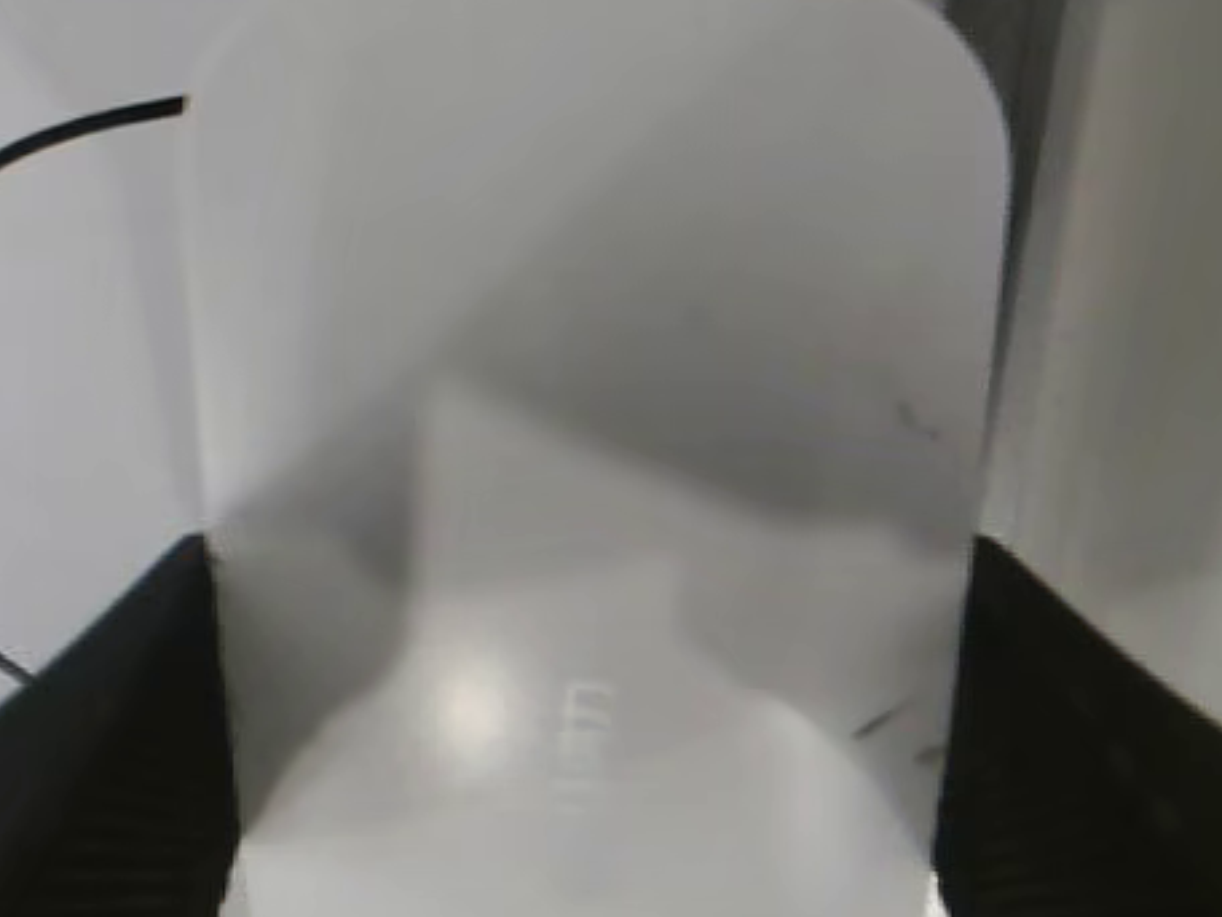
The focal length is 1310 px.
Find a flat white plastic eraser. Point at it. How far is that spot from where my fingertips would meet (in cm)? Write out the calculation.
Where the fingertips would meet: at (583, 615), depth ≈ 12.1 cm
Flat white plastic eraser: at (590, 419), depth ≈ 10.0 cm
Ahead = object depth - fingertip depth = 10.0 - 12.1 = -2.1 cm
Right of the fingertips ≈ 0.1 cm
Down from the fingertips ≈ -1.9 cm
Distance = sqrt(ahead^2 + right^2 + down^2) = sqrt((-2.1)^2 + 0.1^2 + (-1.9)^2) = 2.8 cm
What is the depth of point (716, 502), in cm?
10.2
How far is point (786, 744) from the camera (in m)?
0.109
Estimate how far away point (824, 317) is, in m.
0.098
